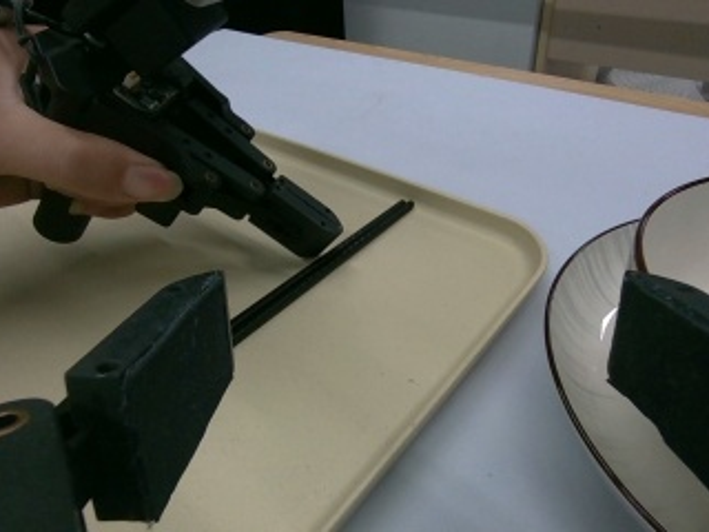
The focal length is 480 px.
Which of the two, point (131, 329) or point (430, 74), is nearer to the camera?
point (131, 329)

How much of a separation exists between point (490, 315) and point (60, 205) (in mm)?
205

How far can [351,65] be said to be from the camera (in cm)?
51.2

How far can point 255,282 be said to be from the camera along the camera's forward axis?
240 mm

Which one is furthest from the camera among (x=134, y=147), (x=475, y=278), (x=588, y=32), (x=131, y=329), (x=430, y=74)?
(x=588, y=32)

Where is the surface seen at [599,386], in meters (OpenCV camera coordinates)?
(0.086, 0.042, 0.164)

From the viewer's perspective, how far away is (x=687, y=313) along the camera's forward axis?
7.7 centimetres

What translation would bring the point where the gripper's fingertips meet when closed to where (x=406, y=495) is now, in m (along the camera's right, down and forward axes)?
(0.002, 0.067, 0.042)

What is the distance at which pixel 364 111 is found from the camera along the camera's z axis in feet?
1.343

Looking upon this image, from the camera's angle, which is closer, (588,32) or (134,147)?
(134,147)

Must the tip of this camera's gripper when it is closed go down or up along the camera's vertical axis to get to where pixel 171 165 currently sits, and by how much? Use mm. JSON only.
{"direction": "up", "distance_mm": 48}

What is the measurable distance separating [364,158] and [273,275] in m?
0.136

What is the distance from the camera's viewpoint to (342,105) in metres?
0.426

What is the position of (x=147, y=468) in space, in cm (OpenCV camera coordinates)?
(-2.8, 2.8, 6.7)

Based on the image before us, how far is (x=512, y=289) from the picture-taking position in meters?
0.218

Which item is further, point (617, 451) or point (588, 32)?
point (588, 32)

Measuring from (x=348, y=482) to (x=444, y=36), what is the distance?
5.063 ft

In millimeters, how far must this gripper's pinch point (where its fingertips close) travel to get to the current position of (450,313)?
103

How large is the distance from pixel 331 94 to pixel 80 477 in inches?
16.85

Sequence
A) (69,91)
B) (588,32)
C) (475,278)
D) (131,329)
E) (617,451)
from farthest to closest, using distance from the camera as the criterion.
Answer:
1. (588,32)
2. (475,278)
3. (69,91)
4. (617,451)
5. (131,329)

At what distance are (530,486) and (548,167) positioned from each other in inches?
8.66

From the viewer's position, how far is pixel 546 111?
0.379 m

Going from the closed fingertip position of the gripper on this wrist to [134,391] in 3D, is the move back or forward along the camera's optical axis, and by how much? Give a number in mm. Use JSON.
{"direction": "back", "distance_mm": 48}

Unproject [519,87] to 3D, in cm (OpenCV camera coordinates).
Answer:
(14.9, -16.0, 42.4)

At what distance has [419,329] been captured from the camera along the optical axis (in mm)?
205

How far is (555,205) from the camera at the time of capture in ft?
0.897

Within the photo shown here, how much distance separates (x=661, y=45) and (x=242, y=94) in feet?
3.911
